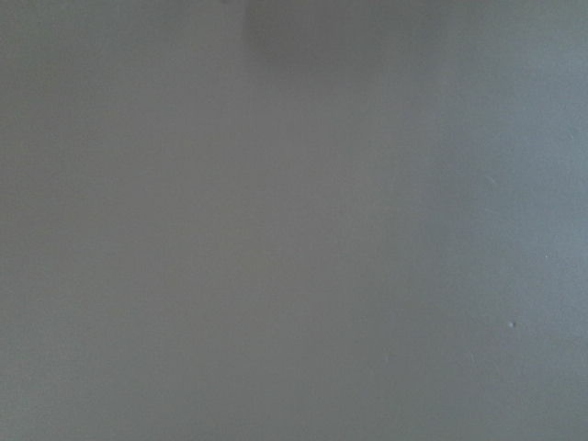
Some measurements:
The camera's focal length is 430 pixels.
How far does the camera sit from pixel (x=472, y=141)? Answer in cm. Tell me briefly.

Roughly 38.1 cm.

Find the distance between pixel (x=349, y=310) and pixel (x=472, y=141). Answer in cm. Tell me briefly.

Close to 18.6 cm.

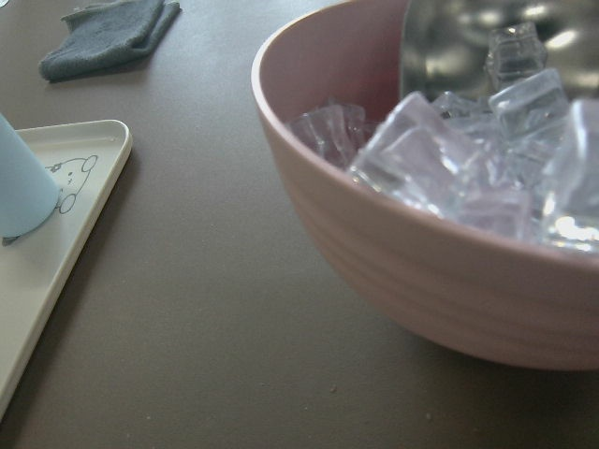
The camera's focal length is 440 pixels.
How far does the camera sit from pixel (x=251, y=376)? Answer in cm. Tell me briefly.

Roughly 22.0 cm.

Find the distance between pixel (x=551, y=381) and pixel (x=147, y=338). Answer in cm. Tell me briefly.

Close to 20.4 cm.

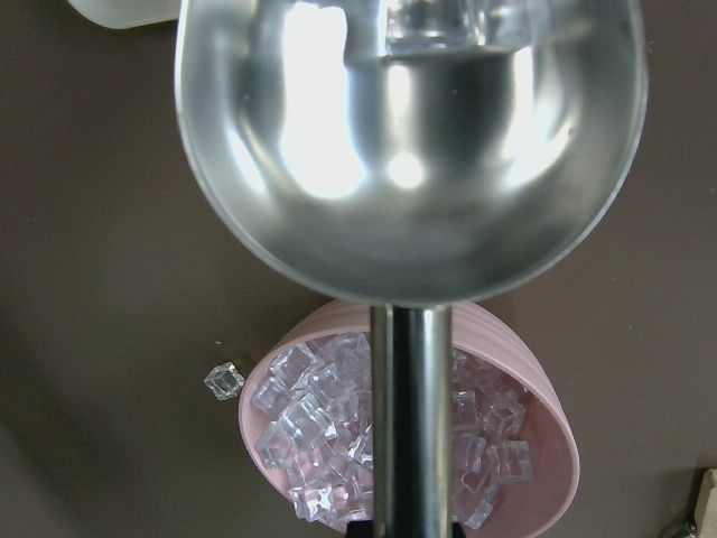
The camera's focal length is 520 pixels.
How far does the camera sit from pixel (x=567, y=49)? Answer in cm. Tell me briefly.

Roughly 12.5 cm.

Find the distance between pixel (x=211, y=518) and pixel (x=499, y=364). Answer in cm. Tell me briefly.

Close to 46.9 cm.

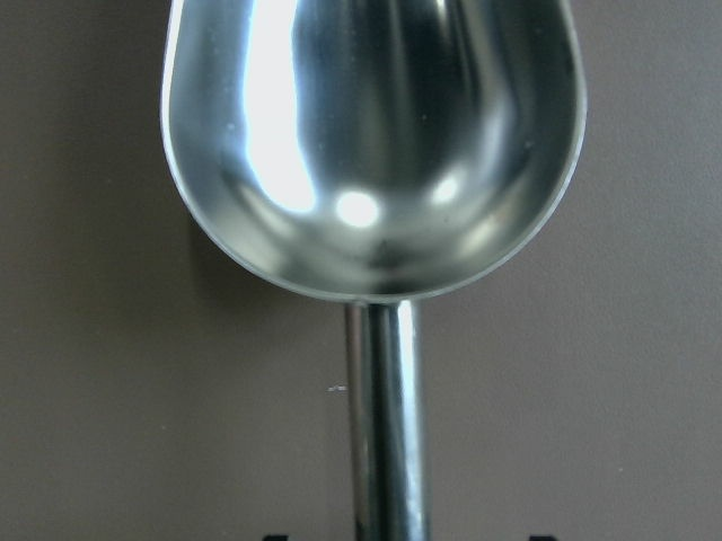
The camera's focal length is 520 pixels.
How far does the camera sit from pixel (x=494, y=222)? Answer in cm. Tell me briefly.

Roughly 13.0 cm.

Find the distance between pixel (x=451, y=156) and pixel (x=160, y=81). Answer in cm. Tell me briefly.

Close to 9.3 cm.

